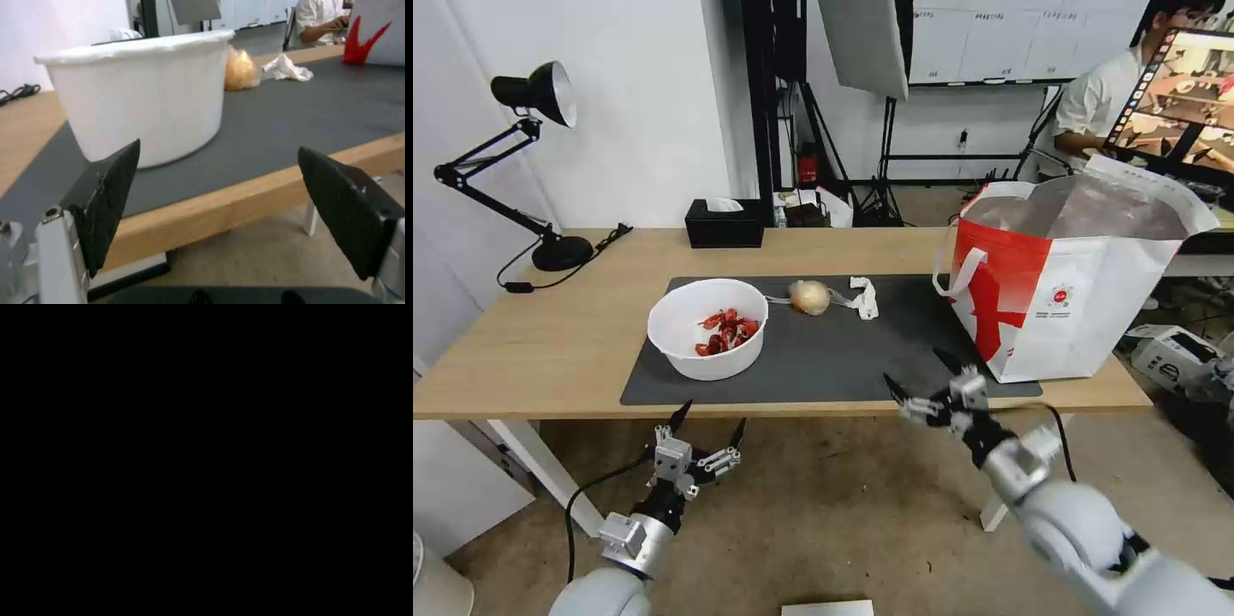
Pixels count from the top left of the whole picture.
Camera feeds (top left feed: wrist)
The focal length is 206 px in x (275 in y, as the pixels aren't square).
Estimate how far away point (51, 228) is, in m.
0.07
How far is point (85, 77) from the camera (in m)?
0.17
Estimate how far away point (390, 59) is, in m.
0.46
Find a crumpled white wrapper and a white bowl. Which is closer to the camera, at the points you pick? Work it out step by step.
Crumpled white wrapper: pixel (287, 68), depth: about 46.8 cm
White bowl: pixel (138, 96), depth: about 18.4 cm
Depths: 18.4 < 46.8
Answer: white bowl
